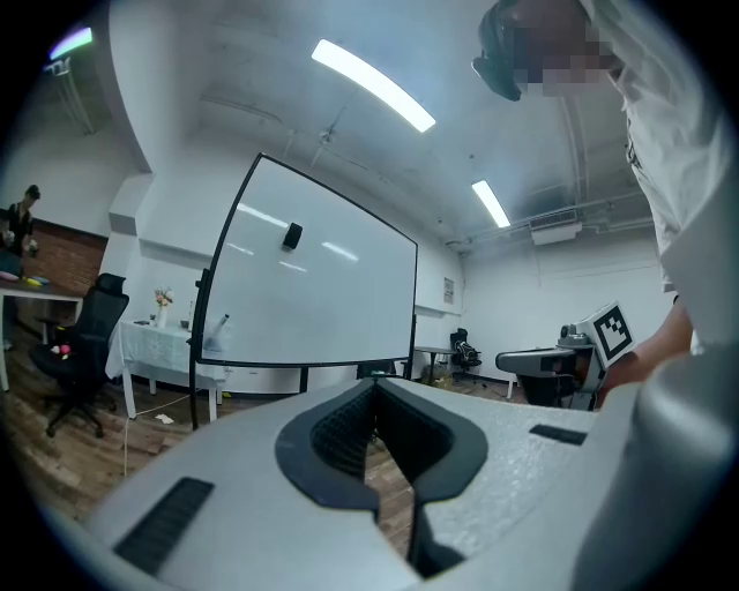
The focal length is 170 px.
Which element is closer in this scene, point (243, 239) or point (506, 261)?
point (243, 239)

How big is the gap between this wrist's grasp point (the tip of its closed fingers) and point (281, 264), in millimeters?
707

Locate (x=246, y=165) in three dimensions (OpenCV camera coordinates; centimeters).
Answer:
(-153.4, -157.3, 158.3)

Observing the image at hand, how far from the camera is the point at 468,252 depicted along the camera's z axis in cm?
420.3

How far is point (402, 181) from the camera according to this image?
2.58 meters

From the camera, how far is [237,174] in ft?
5.01

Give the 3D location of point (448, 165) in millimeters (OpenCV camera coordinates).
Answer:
(1149, -1918, 2148)

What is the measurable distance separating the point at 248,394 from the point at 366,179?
3.29 meters

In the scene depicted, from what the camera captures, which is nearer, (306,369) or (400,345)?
(400,345)

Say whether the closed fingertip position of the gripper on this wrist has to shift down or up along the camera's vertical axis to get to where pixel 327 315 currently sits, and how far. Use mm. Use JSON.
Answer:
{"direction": "down", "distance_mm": 53}

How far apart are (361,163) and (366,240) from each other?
1968mm

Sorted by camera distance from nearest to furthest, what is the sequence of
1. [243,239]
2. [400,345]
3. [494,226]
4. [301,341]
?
[243,239], [301,341], [400,345], [494,226]

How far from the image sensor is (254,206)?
597 mm

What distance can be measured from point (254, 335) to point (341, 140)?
2552 mm

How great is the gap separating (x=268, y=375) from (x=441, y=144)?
364.8cm

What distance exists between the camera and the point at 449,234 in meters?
3.62

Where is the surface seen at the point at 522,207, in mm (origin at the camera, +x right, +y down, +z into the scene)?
(2861, -1643, 2504)

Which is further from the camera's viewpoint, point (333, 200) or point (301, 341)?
point (333, 200)

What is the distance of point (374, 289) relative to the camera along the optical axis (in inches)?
40.10

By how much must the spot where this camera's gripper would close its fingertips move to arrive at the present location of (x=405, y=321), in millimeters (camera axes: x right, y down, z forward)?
(225, 138, 1059)

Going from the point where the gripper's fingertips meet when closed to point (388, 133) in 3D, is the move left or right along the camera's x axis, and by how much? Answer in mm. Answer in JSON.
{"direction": "right", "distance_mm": 206}

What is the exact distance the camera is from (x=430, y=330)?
332.0cm

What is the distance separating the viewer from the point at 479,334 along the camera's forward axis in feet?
11.99

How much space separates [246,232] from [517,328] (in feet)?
14.58

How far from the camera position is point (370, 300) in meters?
0.99

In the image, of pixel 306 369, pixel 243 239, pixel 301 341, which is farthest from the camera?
pixel 306 369

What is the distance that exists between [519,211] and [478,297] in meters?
2.11
